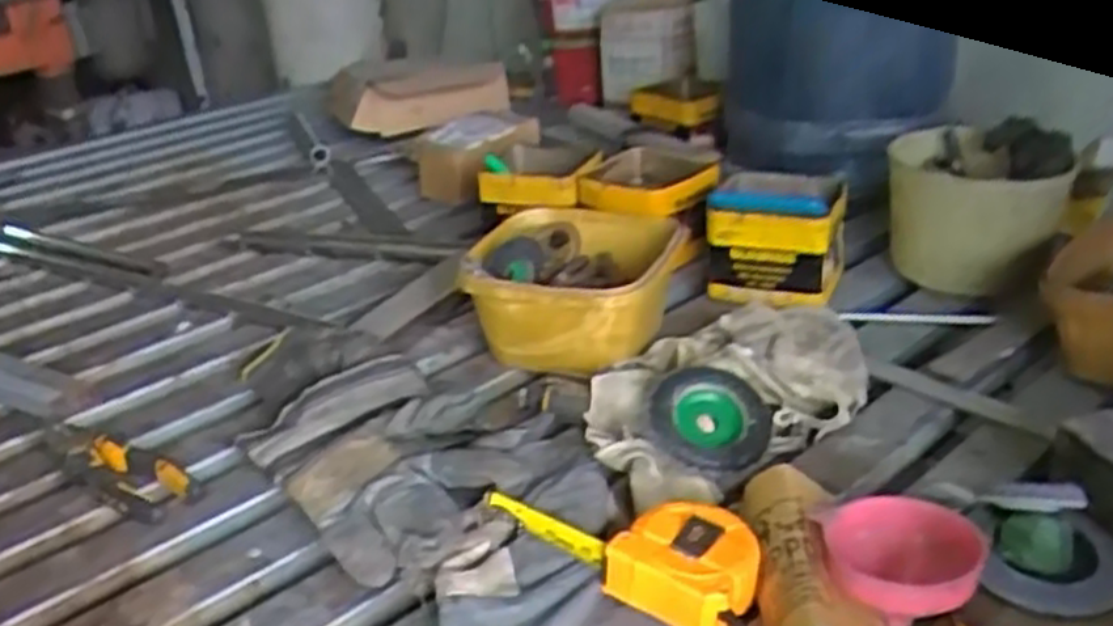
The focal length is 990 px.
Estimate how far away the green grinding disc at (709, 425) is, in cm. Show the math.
Endpoints: (647, 418), (772, 418)
Actual size ≈ 9.2 cm
Size in pixels = 772 - 647 = 125 px
Depth = focal length · actual size / size in pixels = 990 · 9.2 / 125 = 72.9 cm
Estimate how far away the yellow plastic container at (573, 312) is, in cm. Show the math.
Endpoints: (457, 283), (671, 283)
Actual size ≈ 18.9 cm
Size in pixels = 671 - 457 = 214 px
Depth = focal length · actual size / size in pixels = 990 · 18.9 / 214 = 87.4 cm
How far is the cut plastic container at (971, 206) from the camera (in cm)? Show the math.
Endpoints: (888, 168), (1078, 168)
Actual size ≈ 17.8 cm
Size in pixels = 1078 - 888 = 190 px
Depth = focal length · actual size / size in pixels = 990 · 17.8 / 190 = 92.7 cm
